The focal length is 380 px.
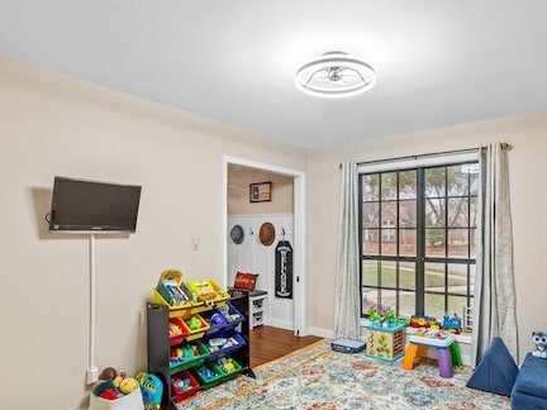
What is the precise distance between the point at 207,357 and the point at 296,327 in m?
2.04

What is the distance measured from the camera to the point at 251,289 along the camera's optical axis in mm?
5968

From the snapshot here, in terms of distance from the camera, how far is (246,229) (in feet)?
20.4

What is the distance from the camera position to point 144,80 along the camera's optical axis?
10.1 ft

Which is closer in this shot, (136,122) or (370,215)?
(136,122)

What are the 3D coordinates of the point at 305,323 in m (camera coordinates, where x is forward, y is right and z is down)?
(5.24, 0.47, 1.67)

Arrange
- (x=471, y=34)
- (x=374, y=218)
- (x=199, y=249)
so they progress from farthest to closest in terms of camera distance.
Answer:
(x=374, y=218) > (x=199, y=249) > (x=471, y=34)

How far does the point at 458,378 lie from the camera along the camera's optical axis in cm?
349

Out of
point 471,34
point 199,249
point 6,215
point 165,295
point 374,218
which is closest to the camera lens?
point 471,34

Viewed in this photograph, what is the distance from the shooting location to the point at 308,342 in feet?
15.9

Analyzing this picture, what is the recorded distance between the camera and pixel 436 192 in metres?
4.30

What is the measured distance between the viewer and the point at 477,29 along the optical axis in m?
2.12

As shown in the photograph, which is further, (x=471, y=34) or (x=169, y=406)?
(x=169, y=406)

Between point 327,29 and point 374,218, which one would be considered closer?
point 327,29

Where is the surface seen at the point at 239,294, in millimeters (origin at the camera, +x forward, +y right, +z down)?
(3896, -327, 918)

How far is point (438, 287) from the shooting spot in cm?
421

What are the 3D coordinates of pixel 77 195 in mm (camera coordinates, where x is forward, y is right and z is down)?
(2899, -1389, -61)

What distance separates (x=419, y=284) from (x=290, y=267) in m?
1.93

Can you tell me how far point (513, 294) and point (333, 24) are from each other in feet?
10.2

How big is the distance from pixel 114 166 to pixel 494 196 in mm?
3582

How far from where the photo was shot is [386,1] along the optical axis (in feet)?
6.28

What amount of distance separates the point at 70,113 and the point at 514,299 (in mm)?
4272

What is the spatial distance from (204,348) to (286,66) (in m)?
2.54
